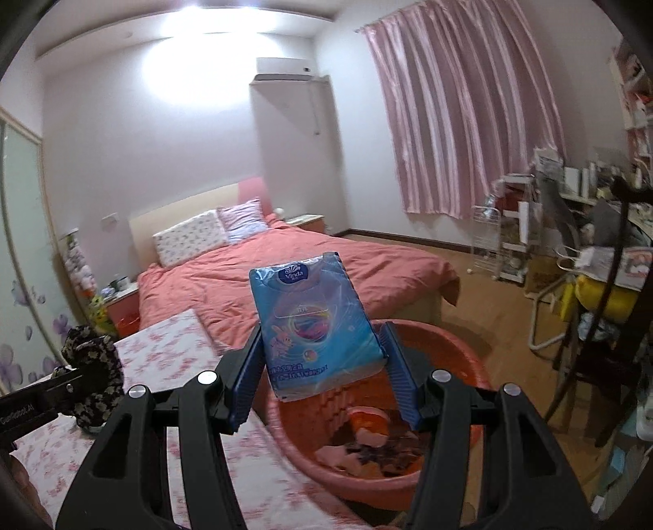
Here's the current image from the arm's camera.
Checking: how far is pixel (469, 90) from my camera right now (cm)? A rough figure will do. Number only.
142

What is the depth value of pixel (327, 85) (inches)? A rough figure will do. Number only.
104

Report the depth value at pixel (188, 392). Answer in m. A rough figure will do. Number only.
0.06

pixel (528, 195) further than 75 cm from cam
Yes

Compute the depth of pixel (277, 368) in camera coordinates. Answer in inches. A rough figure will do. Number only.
4

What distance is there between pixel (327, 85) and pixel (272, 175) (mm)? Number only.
1484

